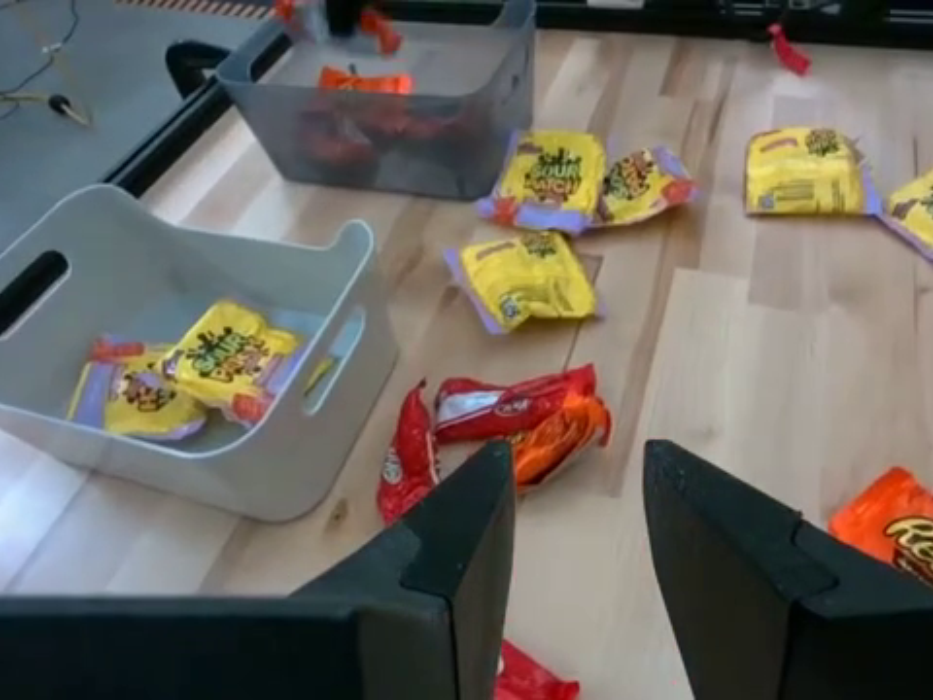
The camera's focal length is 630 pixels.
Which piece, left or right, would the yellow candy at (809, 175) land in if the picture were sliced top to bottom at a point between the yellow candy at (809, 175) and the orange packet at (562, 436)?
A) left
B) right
B
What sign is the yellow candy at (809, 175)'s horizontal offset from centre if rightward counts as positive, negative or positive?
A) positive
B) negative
A
